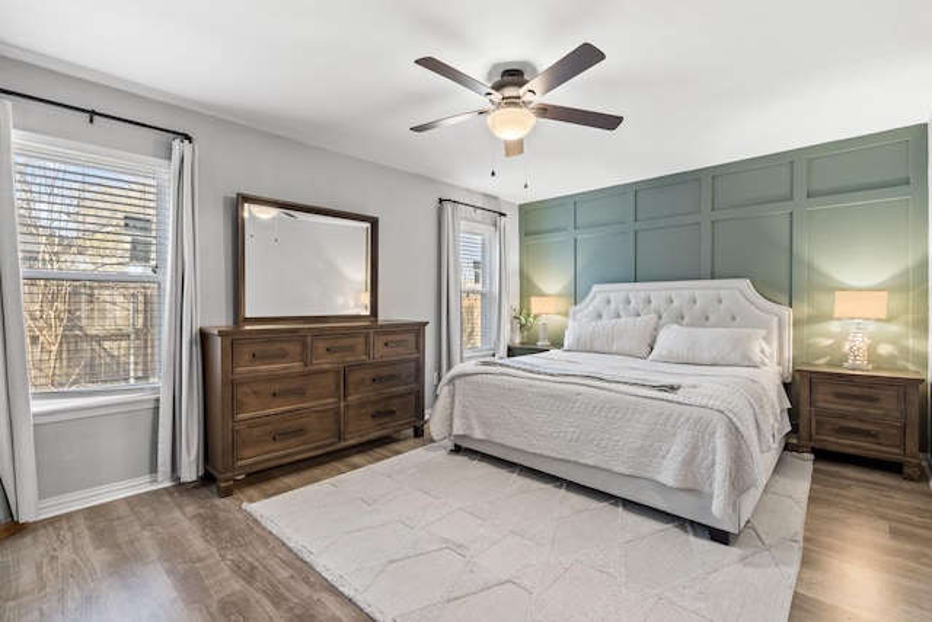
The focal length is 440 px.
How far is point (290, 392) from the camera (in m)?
3.092
